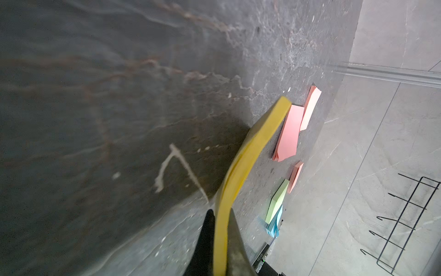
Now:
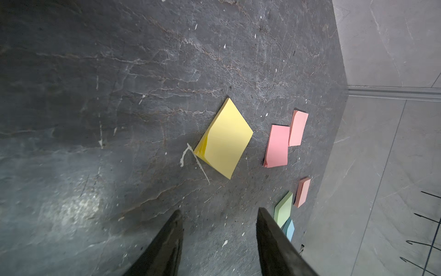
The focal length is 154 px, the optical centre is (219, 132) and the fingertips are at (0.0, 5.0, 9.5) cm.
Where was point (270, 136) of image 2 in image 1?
[286, 120]
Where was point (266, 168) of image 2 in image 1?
[275, 161]
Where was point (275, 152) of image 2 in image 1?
[287, 141]
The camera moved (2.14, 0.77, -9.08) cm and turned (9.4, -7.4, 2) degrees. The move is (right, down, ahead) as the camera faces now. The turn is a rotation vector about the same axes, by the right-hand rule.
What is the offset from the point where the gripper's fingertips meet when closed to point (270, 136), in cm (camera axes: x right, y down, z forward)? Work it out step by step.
Same point in image 1: (286, 120)
Lens distortion: small
Without the rotation = (286, 120) rotated by (-9.4, 7.4, -2) degrees = (311, 143)
Parallax in x = 311 − 270 = 41 px
Pixels from centre = 311 − 219 = 92 px
Depth = (focal length × move right − pixels from centre × move ahead) ÷ parallax = (154 × 2.14 − 92 × (-9.08)) ÷ 41 = (329.56 − (-835.36)) ÷ 41 = 1164.92 ÷ 41 = 28.4 cm
Right of the camera = (x − centre x) × depth ÷ focal length = (270 − 219) × 28.4 ÷ 154 = 9.4 cm
Down from the camera = (y − centre y) × depth ÷ focal length = (136 − 132) × 28.4 ÷ 154 = 0.7 cm
From the fingertips = (right, down, depth) − fingertips = (9.4, 0.7, 28.4) − (0.0, 5.0, 9.5) = (9.4, -4.3, 18.9) cm
Between the fingers? no
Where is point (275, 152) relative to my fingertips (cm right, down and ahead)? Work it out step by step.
Same point in image 1: (287, 141)
Lens distortion: small
Without the rotation = (287, 141) rotated by (-9.4, 7.4, -2) degrees = (315, 165)
Parallax in x = 315 − 275 = 40 px
Pixels from centre = 315 − 219 = 96 px
Depth = (focal length × move right − pixels from centre × move ahead) ÷ parallax = (154 × 2.14 − 96 × (-9.08)) ÷ 40 = (329.56 − (-871.68)) ÷ 40 = 1201.24 ÷ 40 = 30.0 cm
Right of the camera ≈ 10.9 cm
Down from the camera ≈ 3.7 cm
From the fingertips = (right, down, depth) − fingertips = (10.9, 3.7, 30.0) − (0.0, 5.0, 9.5) = (10.9, -1.3, 20.5) cm
Between the fingers? no
